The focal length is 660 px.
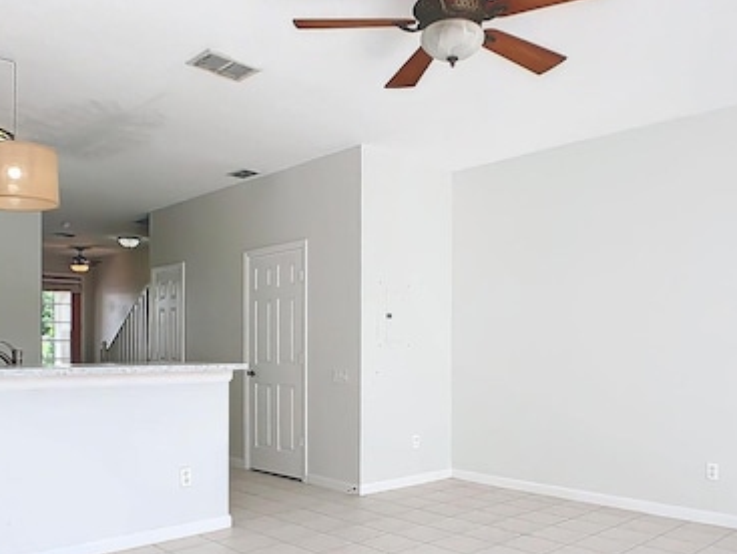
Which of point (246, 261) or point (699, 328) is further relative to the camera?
point (246, 261)

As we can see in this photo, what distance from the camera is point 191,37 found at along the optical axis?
3.63 m

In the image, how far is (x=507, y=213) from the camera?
232 inches

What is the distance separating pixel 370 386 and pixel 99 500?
236cm

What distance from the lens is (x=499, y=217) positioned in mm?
5957

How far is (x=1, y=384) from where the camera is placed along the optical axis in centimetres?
347

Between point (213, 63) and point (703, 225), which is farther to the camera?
point (703, 225)

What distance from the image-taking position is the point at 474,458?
590 centimetres

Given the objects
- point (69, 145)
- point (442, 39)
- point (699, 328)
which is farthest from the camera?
point (69, 145)

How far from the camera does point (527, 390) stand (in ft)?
18.3

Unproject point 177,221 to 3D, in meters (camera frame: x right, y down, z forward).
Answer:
(-2.22, -0.61, 7.81)

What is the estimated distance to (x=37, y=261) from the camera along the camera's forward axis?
697 cm

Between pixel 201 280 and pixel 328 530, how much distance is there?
12.6ft

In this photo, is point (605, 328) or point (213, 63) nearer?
point (213, 63)

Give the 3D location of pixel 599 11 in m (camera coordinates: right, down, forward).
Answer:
(1.10, -1.25, 3.35)

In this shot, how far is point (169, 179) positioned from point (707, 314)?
16.2ft

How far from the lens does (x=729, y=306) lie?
455cm

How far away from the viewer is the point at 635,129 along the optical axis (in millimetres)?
5118

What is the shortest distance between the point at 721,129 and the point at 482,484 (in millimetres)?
3324

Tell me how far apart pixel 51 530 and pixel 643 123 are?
4779mm

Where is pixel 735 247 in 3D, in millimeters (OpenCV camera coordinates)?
(2481, -179, 4564)

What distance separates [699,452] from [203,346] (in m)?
4.97

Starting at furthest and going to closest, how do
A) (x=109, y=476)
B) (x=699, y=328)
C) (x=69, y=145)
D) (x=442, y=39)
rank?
(x=69, y=145)
(x=699, y=328)
(x=109, y=476)
(x=442, y=39)
